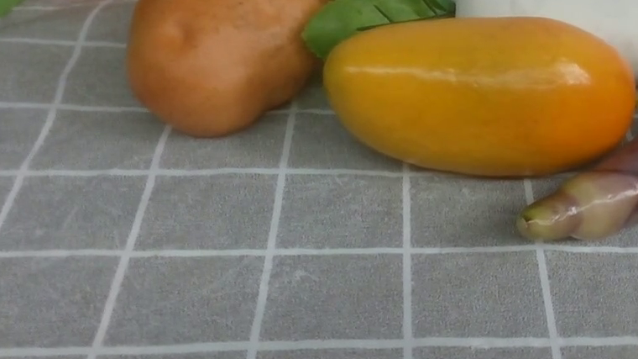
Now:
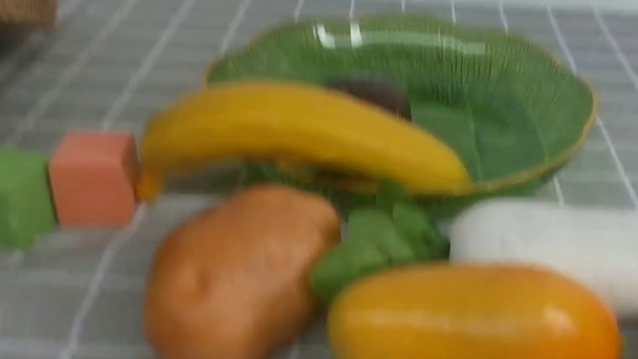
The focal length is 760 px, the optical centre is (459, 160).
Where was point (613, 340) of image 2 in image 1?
[628, 95]
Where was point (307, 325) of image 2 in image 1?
[304, 84]
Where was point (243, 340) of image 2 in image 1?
[236, 96]
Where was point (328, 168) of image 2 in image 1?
out of view
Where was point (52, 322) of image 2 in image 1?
[36, 87]
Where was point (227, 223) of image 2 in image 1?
out of view
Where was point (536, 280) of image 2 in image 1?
[549, 29]
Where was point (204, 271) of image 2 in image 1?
[188, 21]
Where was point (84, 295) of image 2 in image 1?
[68, 61]
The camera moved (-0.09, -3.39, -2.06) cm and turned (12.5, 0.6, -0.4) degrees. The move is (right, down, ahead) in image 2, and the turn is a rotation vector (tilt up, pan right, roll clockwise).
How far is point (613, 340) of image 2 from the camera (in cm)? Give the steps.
Match in image 1: (628, 95)
Lens distortion: small
Without the rotation = (628, 95) rotated by (-12.5, -0.6, 0.4) degrees = (620, 263)
Shift in y = 263 - 340 = -77 px
Pixels from centre = 263 - 160 = 103 px
Depth = (focal length * move down - pixels from centre * move ahead) / shift = (760 * (-3.39) - 103 * (-2.06)) / (-77) = (-2576.4 - (-212.18)) / (-77) = -2364.22 / (-77) = 30.7 cm
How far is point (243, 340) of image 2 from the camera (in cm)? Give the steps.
Match in image 1: (236, 96)
Lens distortion: small
Without the rotation = (236, 96) rotated by (-12.5, -0.6, 0.4) degrees = (226, 261)
Shift in y = 261 - 340 = -79 px
Pixels from centre = 261 - 160 = 101 px
Depth = (focal length * move down - pixels from centre * move ahead) / shift = (760 * (-3.39) - 101 * (-2.06)) / (-79) = (-2576.4 - (-208.06)) / (-79) = -2368.34 / (-79) = 30.0 cm
